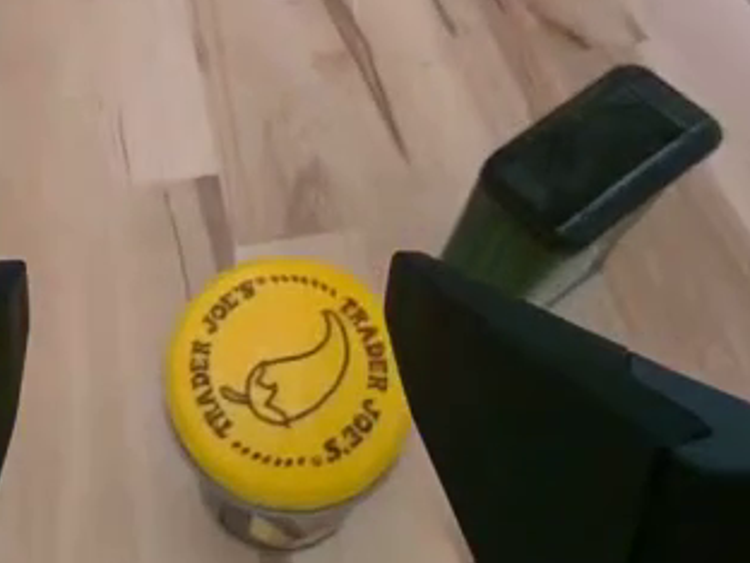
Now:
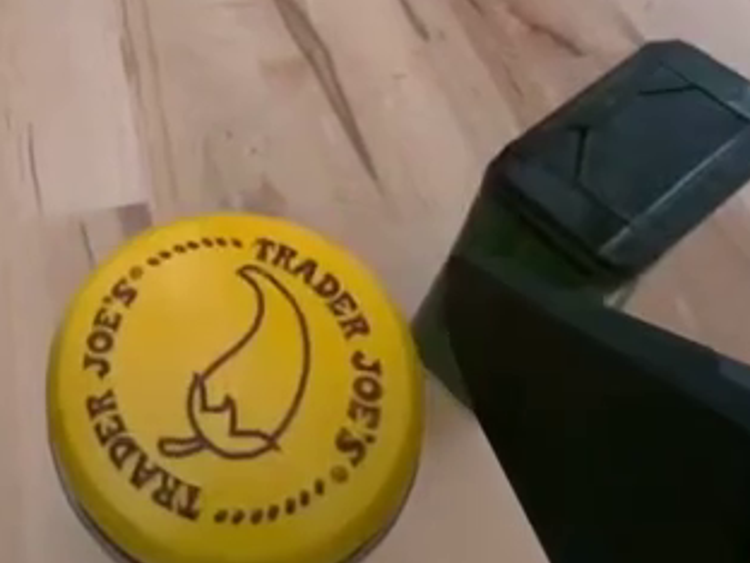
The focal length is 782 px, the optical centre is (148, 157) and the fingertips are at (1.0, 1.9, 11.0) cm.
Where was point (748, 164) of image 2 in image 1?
[679, 164]
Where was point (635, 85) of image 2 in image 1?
[600, 103]
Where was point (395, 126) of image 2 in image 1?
[423, 110]
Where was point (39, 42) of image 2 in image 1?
[123, 35]
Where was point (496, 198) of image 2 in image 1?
[486, 189]
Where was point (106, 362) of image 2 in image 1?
[216, 324]
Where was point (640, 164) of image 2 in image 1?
[594, 166]
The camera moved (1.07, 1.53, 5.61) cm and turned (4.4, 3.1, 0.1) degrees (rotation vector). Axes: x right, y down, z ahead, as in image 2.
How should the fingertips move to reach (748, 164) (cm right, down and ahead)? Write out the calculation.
In image 1: (679, 164)
Lens distortion: small
Corrected for the turn = (679, 164) rotated by (-4.4, -3.1, -0.1) degrees = (621, 222)
Parallax in x = 621 - 748 = -127 px
Pixels from centre = 621 - 148 = 473 px
Depth = (focal length × move right - pixels from centre × move ahead) / parallax = (782 × 1.07 - 473 × 5.61) / (-127) = (836.74 - 2653.53) / (-127) = -1816.79 / (-127) = 14.3 cm
Right of the camera = (x - centre x) × depth / focal length = (748 - 148) × 14.3 / 782 = 11.0 cm
Down from the camera = (y - centre y) × depth / focal length = (164 - 157) × 14.3 / 782 = 0.1 cm
From the fingertips = (right, down, depth) - fingertips = (11.0, 0.1, 14.3) - (1.0, 1.9, 11.0) = (10.0, -1.8, 3.3) cm
Between the fingers? no
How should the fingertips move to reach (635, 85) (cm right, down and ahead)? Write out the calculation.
In image 1: (600, 103)
Lens distortion: small
Corrected for the turn = (600, 103) rotated by (-4.4, -3.1, -0.1) degrees = (544, 163)
Parallax in x = 544 - 635 = -91 px
Pixels from centre = 544 - 148 = 396 px
Depth = (focal length × move right - pixels from centre × move ahead) / parallax = (782 × 1.07 - 396 × 5.61) / (-91) = (836.74 - 2221.56) / (-91) = -1384.82 / (-91) = 15.2 cm
Right of the camera = (x - centre x) × depth / focal length = (635 - 148) × 15.2 / 782 = 9.5 cm
Down from the camera = (y - centre y) × depth / focal length = (85 - 157) × 15.2 / 782 = -1.4 cm
From the fingertips = (right, down, depth) - fingertips = (9.5, -1.4, 15.2) - (1.0, 1.9, 11.0) = (8.5, -3.3, 4.2) cm
Between the fingers? no
